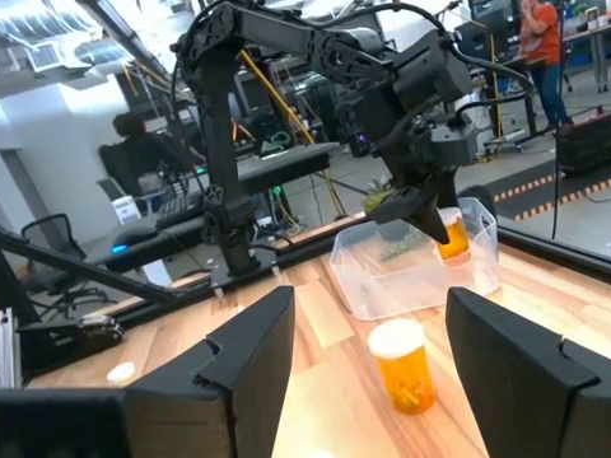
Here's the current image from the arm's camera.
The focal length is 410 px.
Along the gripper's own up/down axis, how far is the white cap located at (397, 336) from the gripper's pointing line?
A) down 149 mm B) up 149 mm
A
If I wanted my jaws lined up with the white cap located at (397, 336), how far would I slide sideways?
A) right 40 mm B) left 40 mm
A
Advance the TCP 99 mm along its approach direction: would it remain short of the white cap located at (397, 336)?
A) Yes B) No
A
